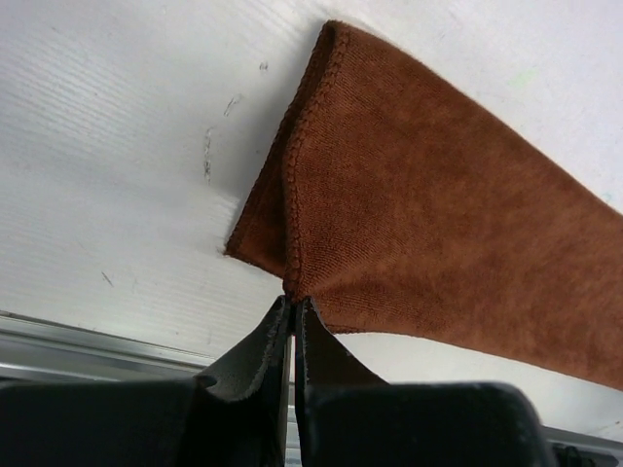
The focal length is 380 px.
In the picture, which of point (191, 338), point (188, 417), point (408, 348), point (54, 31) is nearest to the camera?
point (188, 417)

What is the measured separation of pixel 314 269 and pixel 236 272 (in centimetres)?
5.5

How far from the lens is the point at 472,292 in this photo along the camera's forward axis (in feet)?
0.898

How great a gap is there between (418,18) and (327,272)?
0.442ft

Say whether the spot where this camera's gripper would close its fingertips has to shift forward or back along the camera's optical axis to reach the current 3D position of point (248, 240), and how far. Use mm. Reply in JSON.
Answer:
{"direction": "forward", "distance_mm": 62}

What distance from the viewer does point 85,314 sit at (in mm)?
206

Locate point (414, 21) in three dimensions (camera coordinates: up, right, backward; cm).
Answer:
(10.6, 4.7, -18.5)

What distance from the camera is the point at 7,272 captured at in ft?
0.603

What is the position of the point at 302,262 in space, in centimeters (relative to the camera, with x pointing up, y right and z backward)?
(-1.3, -0.8, -18.7)

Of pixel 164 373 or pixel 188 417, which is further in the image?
pixel 164 373

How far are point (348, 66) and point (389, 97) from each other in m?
0.028

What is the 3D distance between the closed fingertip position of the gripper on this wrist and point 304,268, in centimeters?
4.0

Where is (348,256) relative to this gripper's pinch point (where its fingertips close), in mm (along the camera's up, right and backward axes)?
(14, 25, -60)

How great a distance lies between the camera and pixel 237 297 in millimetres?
230

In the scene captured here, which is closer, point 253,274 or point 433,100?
point 433,100

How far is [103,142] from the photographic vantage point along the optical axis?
170 millimetres

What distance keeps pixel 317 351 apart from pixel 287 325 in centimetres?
2.5

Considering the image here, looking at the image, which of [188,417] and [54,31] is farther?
[54,31]

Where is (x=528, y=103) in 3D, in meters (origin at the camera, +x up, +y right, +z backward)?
(0.081, 0.127, -0.227)

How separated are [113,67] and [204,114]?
0.133 ft

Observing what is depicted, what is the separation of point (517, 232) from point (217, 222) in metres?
0.207

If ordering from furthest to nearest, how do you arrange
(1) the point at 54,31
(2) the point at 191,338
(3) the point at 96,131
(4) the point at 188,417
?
(2) the point at 191,338
(3) the point at 96,131
(1) the point at 54,31
(4) the point at 188,417

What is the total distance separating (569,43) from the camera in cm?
21.7

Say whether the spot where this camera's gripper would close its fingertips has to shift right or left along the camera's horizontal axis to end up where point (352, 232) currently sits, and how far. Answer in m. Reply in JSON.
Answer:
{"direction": "right", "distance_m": 0.027}

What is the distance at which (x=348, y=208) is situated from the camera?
0.675ft

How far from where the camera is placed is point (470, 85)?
0.210 m

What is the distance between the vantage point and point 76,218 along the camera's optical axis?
181mm
